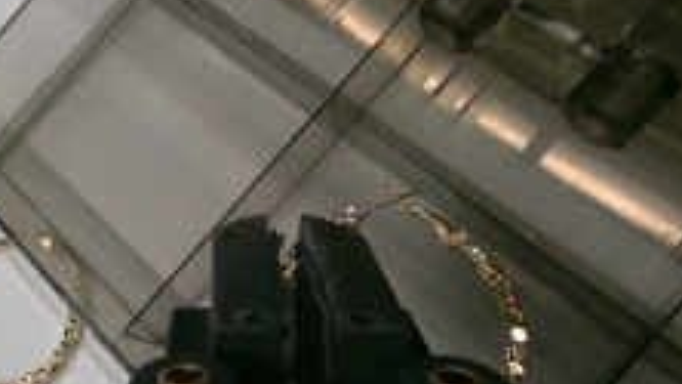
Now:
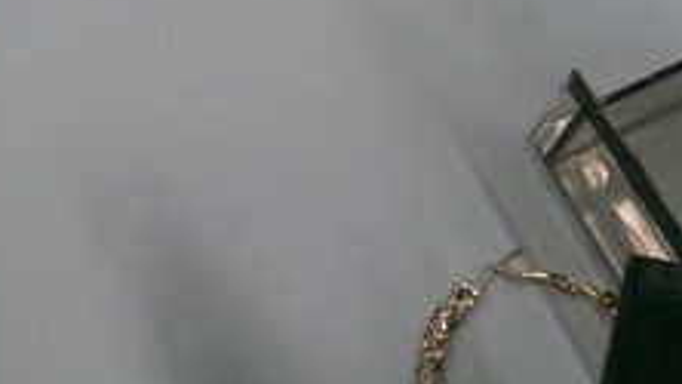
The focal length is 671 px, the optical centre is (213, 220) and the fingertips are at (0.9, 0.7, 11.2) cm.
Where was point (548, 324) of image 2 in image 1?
[11, 276]
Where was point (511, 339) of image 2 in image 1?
out of view
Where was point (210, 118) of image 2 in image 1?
out of view
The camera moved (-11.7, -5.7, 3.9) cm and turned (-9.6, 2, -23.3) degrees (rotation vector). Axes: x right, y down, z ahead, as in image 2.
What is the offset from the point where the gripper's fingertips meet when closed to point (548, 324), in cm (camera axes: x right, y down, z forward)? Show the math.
In image 1: (11, 276)
Lens distortion: small
With the camera's turn undone = (11, 276) rotated by (9.6, -2, 23.3) degrees = (1, 75)
Disparity in x = 1 - 548 = -547 px
Pixels from centre = 1 - 213 = -212 px
Depth = (focal length * move right - pixels from centre * move ahead) / disparity = (671 * (-11.7) - (-212) * 3.9) / (-547) = (-7850.7 - (-826.8)) / (-547) = -7023.9 / (-547) = 12.8 cm
Right of the camera = (x - centre x) * depth / focal length = (548 - 213) * 12.8 / 671 = 6.4 cm
Down from the camera = (y - centre y) * depth / focal length = (324 - 220) * 12.8 / 671 = 2.0 cm
From the fingertips = (right, down, depth) - fingertips = (6.4, 2.0, 12.8) - (0.9, 0.7, 11.2) = (5.5, 1.3, 1.6) cm
Would the fingertips close on that exact spot? no
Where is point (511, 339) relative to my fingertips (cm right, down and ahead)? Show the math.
In image 1: out of view, so can't triangulate
Estimated depth: about 12.8 cm
Right of the camera = (x - centre x) * depth / focal length = (511 - 213) * 12.8 / 671 = 5.7 cm
Down from the camera = (y - centre y) * depth / focal length = (339 - 220) * 12.8 / 671 = 2.3 cm
From the fingertips = (right, down, depth) - fingertips = (5.7, 2.3, 12.8) - (0.9, 0.7, 11.2) = (4.8, 1.6, 1.6) cm
Would the fingertips close on that exact spot? no
